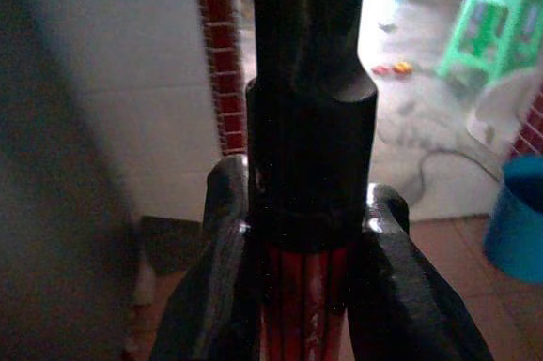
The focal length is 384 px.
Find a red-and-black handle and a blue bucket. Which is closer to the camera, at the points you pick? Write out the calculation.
Red-and-black handle: pixel (302, 328), depth ≈ 8.8 cm
Blue bucket: pixel (534, 217), depth ≈ 85.2 cm
Comparison: 8.8 < 85.2
Answer: red-and-black handle
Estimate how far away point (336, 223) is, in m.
0.071
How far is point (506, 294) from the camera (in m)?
0.962
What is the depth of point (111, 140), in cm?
90.8
